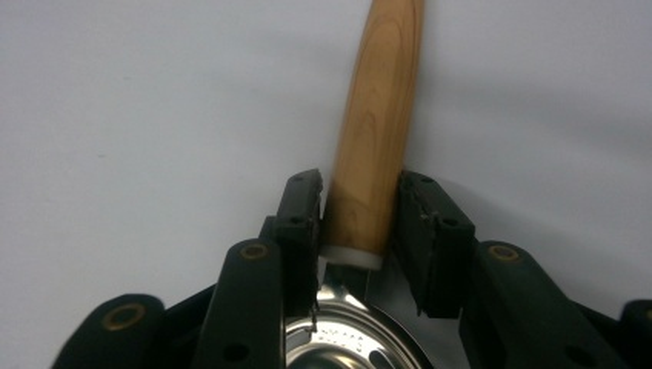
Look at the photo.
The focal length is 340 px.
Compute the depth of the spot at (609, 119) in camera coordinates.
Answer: 4.5 in
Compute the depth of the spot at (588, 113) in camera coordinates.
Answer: 4.5 in
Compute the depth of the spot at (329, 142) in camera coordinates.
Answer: 5.0 in
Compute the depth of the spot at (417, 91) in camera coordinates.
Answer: 5.0 in
